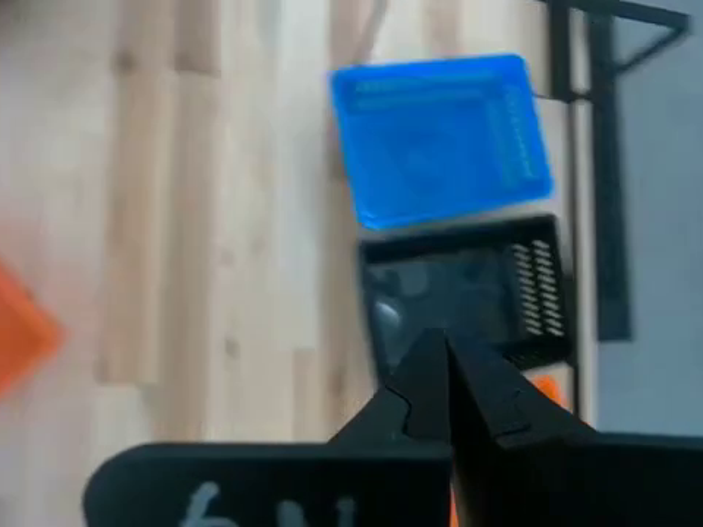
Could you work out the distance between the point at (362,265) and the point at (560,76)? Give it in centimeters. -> 30.7 centimeters
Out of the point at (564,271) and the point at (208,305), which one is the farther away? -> The point at (208,305)
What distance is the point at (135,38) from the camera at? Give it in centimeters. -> 41.3 centimeters
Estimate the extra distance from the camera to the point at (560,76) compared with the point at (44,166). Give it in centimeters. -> 6.6 centimeters
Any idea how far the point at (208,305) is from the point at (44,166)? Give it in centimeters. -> 16.7 centimeters
